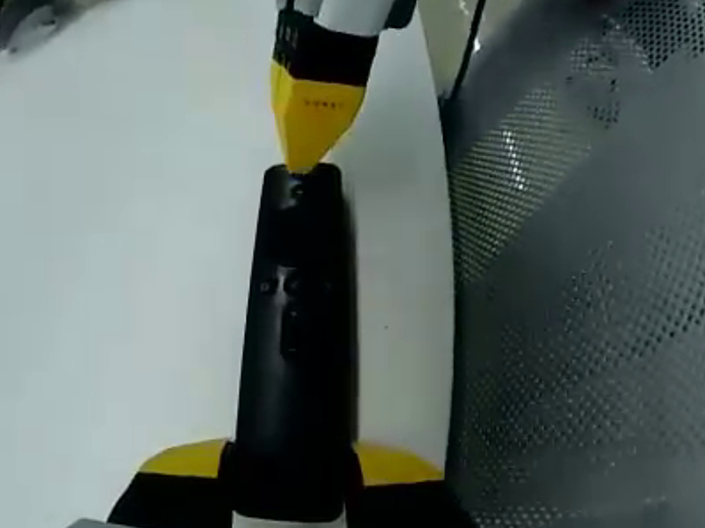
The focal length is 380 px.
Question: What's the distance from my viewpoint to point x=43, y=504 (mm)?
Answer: The depth is 89 millimeters.

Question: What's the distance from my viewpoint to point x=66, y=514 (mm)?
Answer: The depth is 90 millimeters.

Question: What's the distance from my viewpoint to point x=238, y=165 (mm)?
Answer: The depth is 187 millimeters.

